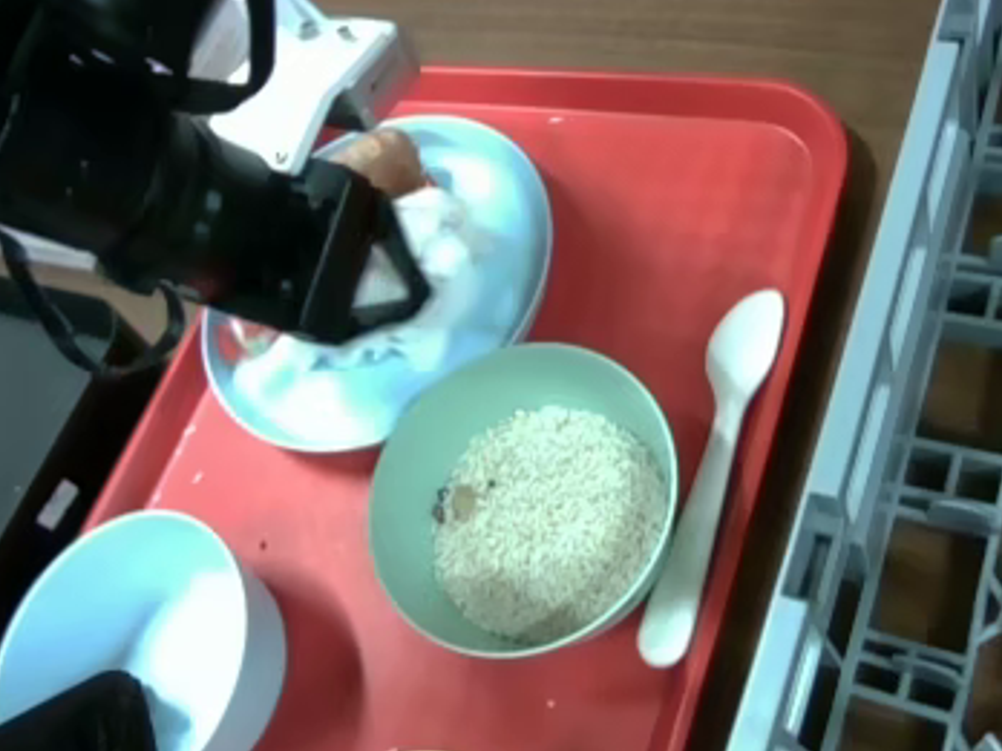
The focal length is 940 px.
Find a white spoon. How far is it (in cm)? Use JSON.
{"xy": [741, 349], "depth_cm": 37.5}
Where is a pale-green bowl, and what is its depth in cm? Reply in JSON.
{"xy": [531, 378], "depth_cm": 37.5}
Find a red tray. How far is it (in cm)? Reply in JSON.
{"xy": [692, 165], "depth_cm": 43.3}
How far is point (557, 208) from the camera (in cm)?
44.6
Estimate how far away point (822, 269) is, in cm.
37.3
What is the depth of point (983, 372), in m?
0.346
